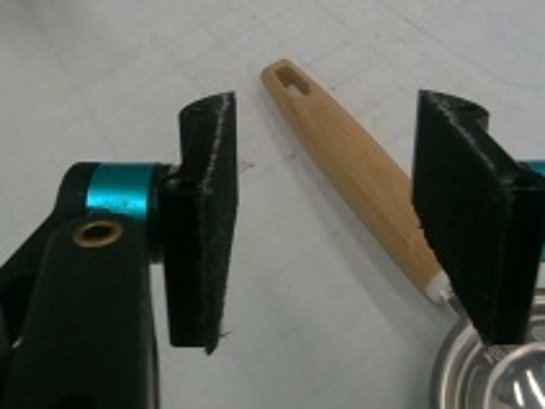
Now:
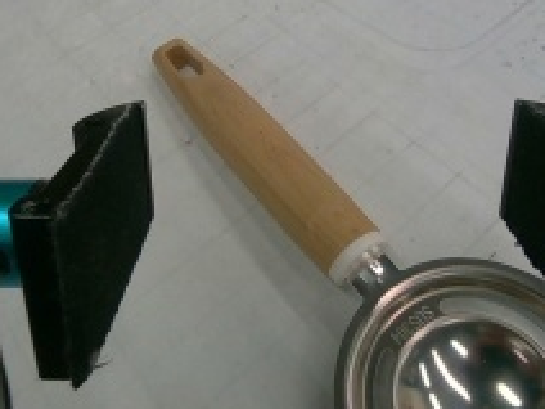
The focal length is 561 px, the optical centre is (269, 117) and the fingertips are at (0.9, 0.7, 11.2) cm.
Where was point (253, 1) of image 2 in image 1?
[354, 28]
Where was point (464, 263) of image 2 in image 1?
out of view
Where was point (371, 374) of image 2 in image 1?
[464, 386]
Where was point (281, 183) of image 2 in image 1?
[383, 202]
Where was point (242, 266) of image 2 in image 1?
[340, 275]
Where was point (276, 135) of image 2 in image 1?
[379, 156]
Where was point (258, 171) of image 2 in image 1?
[361, 188]
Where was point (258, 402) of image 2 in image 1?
[353, 402]
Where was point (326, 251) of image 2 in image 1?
[425, 269]
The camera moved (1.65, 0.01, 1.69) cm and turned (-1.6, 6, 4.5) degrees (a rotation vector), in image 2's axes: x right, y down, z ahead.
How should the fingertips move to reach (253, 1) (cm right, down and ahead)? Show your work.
Same point in image 1: (354, 28)
Lens distortion: small
Corrected for the turn = (354, 28) rotated by (1.6, -6, -4.5) degrees = (287, 9)
Disparity in x = 287 - 253 = 34 px
Pixels from centre = 287 - 269 = 18 px
Depth = (focal length × move right - pixels from centre × move ahead) / disparity = (561 × 1.65 - 18 × 1.69) / 34 = (925.65 - 30.42) / 34 = 895.23 / 34 = 26.3 cm
Right of the camera = (x - centre x) × depth / focal length = (253 - 269) × 26.3 / 561 = -0.8 cm
Down from the camera = (y - centre y) × depth / focal length = (1 - 117) × 26.3 / 561 = -5.4 cm
Offset = (right, down, depth) - fingertips = (-0.8, -5.4, 26.3) - (0.9, 0.7, 11.2) = (-1.7, -6.1, 15.1) cm
Between the fingers? no
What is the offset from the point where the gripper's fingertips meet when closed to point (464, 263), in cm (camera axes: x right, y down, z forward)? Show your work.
Same point in image 1: out of view, so can't triangulate
Estimated depth ≈ 15.4 cm
Right of the camera = (x - centre x) × depth / focal length = (464 - 269) × 15.4 / 561 = 5.4 cm
Down from the camera = (y - centre y) × depth / focal length = (263 - 117) × 15.4 / 561 = 4.0 cm
Offset = (right, down, depth) - fingertips = (5.4, 4.0, 15.4) - (0.9, 0.7, 11.2) = (4.5, 3.3, 4.2) cm
Between the fingers? no
